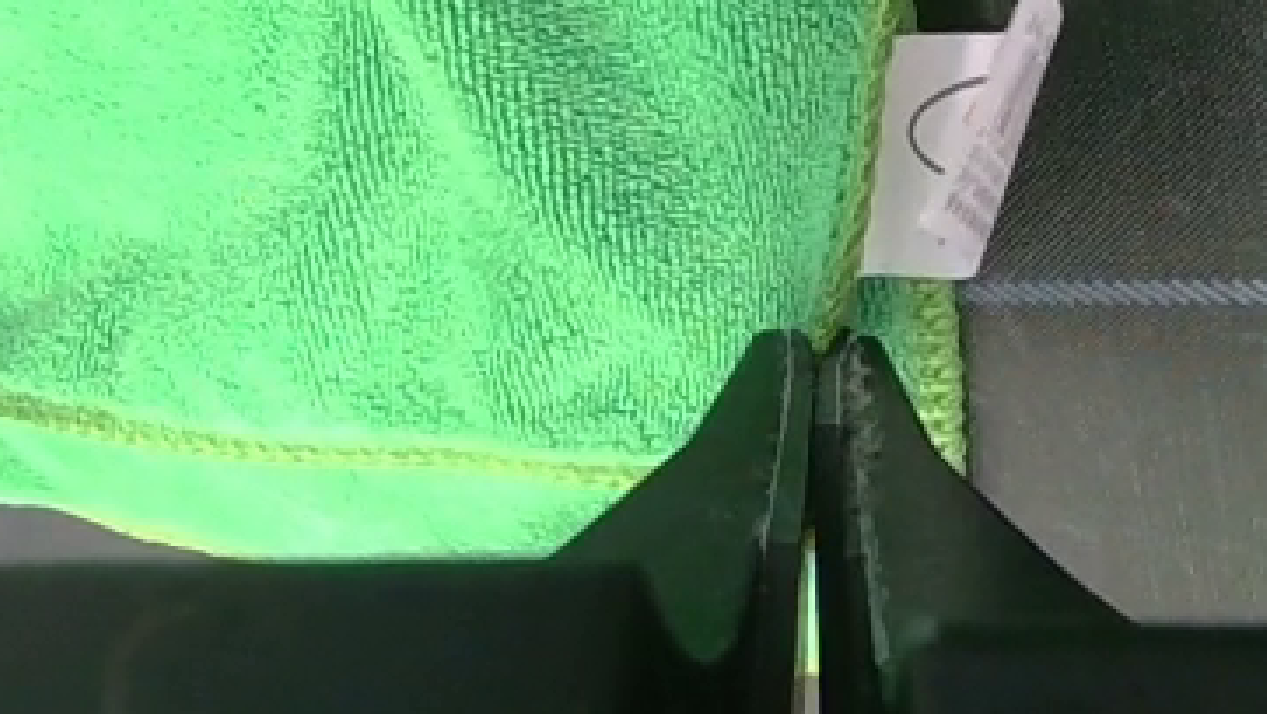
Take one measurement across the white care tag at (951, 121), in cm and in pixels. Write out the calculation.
True size ≈ 1.4 cm
Edge pixels: (888, 100), (1021, 145)
Apparent size = √((1021 − 888)² + (145 − 100)²) = 140 px
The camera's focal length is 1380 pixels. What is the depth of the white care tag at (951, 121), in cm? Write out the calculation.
Distance from the camera = focal length × true size ÷ apparent size = 1380 × 1.4 ÷ 140 = 13.8 cm
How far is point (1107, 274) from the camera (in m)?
0.14
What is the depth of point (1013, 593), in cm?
8.2
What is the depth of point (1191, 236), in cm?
13.9
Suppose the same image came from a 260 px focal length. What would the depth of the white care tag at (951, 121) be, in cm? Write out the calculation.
Distance from the camera = focal length × true size ÷ apparent size = 260 × 1.4 ÷ 140 = 2.6 cm
